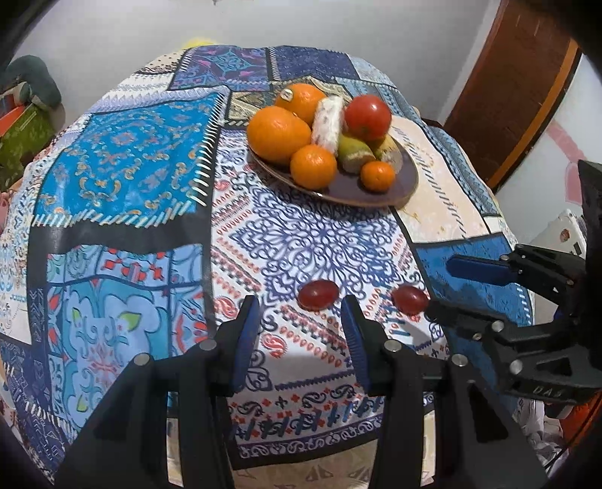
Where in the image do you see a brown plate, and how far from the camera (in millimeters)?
(399,188), 220 millimeters

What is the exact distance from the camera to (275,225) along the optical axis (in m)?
0.18

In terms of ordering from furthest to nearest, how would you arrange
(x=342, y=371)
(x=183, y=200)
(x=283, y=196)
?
(x=283, y=196) > (x=183, y=200) > (x=342, y=371)

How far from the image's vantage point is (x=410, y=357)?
6.6cm

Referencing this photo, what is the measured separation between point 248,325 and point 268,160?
147 mm

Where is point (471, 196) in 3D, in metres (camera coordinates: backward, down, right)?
(-0.278, -0.070, 0.258)

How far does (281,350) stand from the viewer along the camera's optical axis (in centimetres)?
13.4

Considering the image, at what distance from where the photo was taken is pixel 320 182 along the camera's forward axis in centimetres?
17.5

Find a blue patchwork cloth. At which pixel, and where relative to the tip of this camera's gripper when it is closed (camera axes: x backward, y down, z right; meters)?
(132, 169), offset (-0.054, -0.110, -0.176)

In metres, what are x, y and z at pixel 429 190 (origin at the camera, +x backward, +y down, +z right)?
(-0.256, -0.066, 0.160)

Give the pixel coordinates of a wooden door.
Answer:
(519, 83)

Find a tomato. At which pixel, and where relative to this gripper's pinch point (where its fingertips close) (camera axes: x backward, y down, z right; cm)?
[368, 117], offset (-6.4, -15.6, 6.4)

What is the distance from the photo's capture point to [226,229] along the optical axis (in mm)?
173

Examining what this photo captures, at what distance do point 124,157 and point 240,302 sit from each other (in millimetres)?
208

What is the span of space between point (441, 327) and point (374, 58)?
5.421 ft

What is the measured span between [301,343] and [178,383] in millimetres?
92

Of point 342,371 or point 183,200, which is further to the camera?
point 183,200

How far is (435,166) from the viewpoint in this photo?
28.8cm

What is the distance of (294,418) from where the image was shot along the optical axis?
10.8 centimetres

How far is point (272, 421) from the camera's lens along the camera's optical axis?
10.5cm

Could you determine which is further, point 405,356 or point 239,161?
point 239,161
